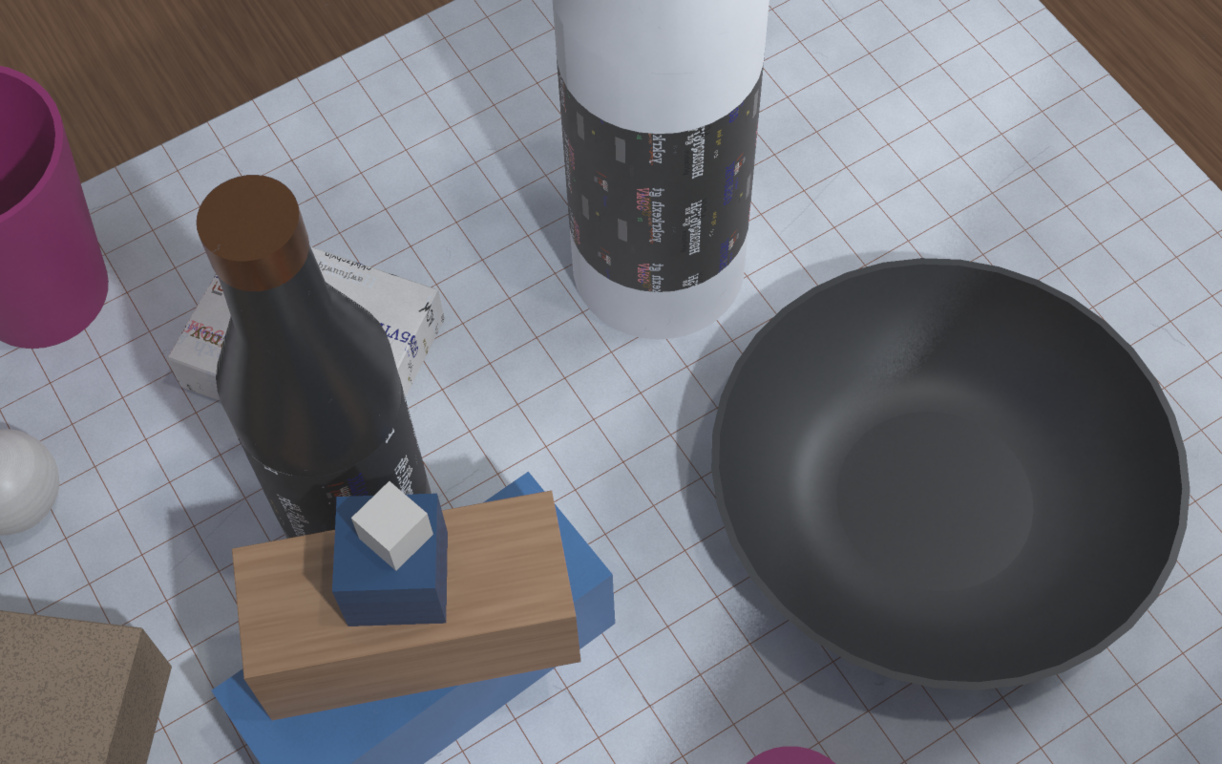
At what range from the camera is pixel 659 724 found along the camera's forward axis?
2.190 ft

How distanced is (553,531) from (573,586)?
0.05m

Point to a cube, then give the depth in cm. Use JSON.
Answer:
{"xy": [392, 525], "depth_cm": 54.3}

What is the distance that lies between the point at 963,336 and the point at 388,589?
0.955ft

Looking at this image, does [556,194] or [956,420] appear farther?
[556,194]

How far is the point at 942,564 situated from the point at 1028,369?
0.09 metres

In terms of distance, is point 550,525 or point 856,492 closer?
point 550,525

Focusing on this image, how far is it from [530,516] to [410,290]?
0.17 meters

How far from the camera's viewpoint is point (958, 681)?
630 mm

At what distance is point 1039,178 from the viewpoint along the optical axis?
78.1 cm

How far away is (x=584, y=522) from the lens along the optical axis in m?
0.71

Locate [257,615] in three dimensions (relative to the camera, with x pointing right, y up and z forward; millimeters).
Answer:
(-119, -79, 583)

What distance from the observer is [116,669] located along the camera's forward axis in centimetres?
63.3

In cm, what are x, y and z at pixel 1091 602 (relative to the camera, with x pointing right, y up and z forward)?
(18.5, -8.5, 66.4)

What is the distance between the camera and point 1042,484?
2.316 feet

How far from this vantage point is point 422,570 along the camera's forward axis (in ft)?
1.82

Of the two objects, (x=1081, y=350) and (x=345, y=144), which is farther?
(x=345, y=144)

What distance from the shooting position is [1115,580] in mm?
666
